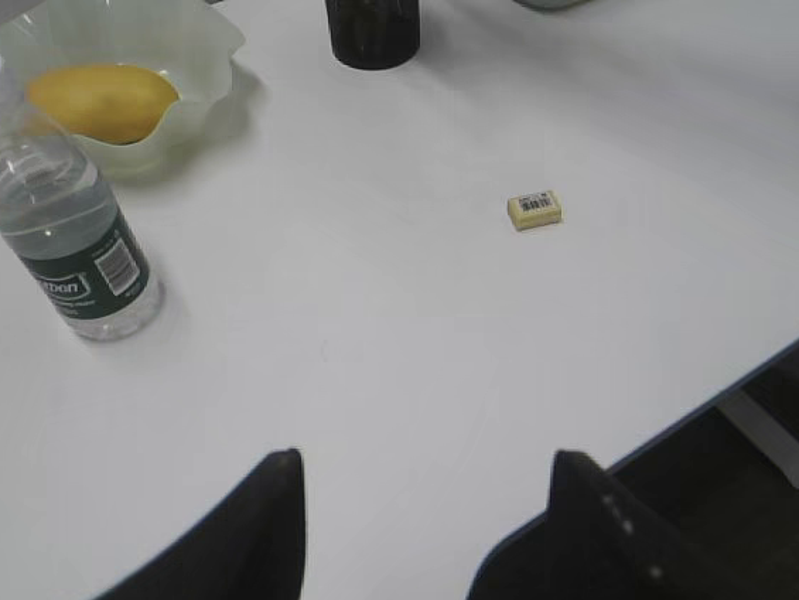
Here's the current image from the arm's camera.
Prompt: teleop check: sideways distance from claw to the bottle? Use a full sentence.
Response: The left/right gap between the gripper fingers and the bottle measures 17.7 cm left.

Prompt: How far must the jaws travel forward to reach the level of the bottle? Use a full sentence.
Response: To be level with the bottle, the gripper must still advance 25.1 cm.

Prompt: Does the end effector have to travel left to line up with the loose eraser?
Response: no

